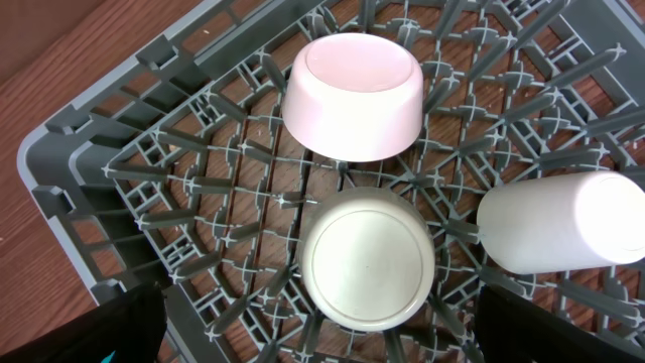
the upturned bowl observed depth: 8.6 inches.
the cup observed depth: 7.8 inches.
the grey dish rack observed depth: 12.1 inches.
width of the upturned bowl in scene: 4.0 inches.
